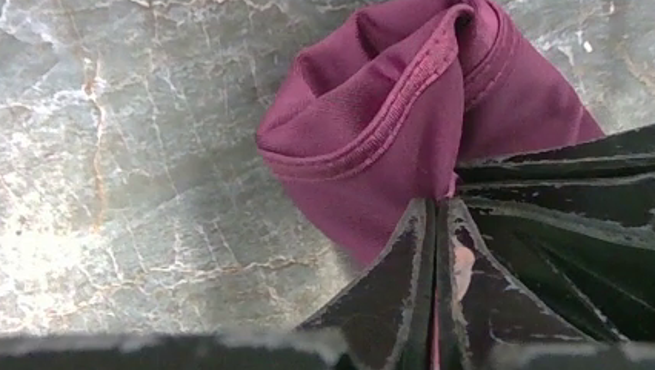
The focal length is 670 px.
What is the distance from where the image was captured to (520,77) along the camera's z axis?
16.9 centimetres

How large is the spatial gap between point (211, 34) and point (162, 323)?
0.245 ft

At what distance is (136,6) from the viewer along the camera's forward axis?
171 mm

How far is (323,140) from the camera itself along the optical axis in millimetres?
153

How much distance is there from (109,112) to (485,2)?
9.6 cm

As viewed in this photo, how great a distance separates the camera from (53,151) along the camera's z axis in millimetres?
171

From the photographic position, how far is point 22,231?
6.77 inches

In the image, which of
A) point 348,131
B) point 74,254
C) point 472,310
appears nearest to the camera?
point 472,310

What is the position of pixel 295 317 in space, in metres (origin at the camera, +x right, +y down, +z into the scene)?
(-0.008, 0.036, 0.189)

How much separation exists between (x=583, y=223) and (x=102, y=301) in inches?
4.66

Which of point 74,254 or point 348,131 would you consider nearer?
point 348,131

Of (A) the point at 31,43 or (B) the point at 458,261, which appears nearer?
(B) the point at 458,261

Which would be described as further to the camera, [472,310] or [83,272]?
[83,272]

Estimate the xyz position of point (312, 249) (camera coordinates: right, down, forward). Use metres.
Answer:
(-0.003, 0.017, 0.187)

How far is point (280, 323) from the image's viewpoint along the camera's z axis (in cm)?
18.8

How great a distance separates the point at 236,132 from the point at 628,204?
0.101 m

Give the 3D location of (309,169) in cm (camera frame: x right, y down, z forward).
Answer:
(-0.3, -0.4, 15.2)

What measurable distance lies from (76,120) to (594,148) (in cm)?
12.3

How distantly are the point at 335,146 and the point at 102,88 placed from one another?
0.202 feet

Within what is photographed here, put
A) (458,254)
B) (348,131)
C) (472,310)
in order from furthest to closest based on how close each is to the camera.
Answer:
(348,131)
(458,254)
(472,310)

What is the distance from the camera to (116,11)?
0.558 ft

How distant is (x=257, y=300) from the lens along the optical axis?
0.609 ft

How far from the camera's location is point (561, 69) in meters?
0.197
